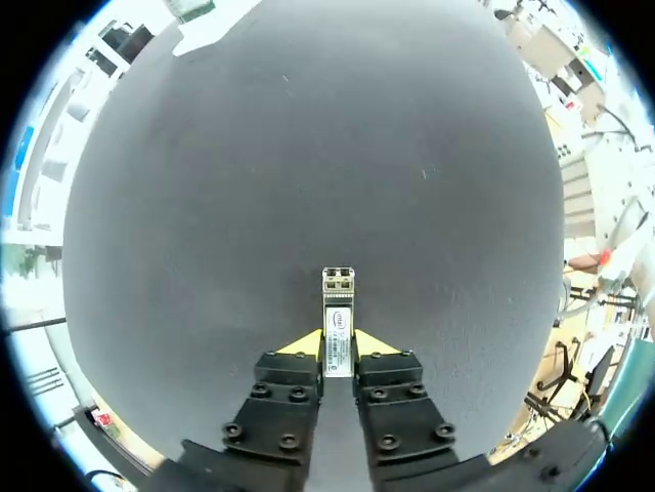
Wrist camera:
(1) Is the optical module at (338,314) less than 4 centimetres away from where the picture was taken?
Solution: nope
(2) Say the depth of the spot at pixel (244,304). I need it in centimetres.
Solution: approx. 10.8 centimetres
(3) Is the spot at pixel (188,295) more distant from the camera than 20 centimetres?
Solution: nope
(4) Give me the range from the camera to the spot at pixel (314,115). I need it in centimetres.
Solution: approx. 11.2 centimetres
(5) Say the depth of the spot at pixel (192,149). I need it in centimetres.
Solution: approx. 11.4 centimetres
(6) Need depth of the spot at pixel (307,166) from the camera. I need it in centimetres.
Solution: approx. 11.1 centimetres
